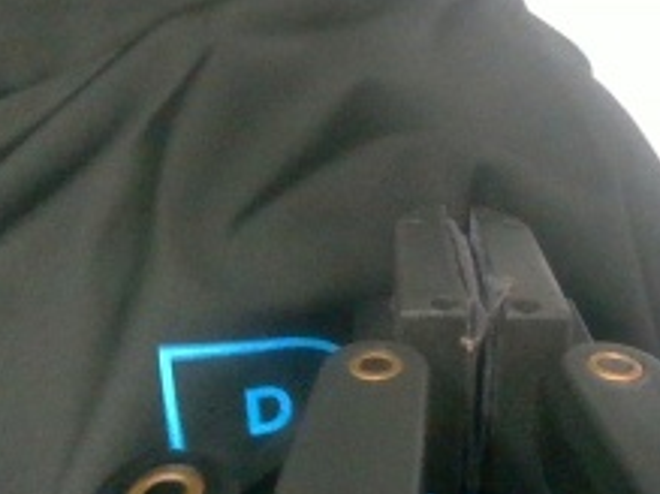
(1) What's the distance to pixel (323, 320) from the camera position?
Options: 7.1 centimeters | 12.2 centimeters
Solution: 12.2 centimeters
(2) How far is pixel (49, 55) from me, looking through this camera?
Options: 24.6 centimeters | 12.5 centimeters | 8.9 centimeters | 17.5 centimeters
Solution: 17.5 centimeters
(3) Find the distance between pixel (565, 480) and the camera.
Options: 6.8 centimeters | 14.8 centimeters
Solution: 6.8 centimeters
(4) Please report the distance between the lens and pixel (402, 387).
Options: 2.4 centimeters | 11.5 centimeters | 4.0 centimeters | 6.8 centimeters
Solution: 6.8 centimeters
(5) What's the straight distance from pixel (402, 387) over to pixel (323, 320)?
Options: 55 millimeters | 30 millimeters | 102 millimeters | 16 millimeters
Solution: 55 millimeters
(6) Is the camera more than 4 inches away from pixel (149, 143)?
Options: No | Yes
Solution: Yes
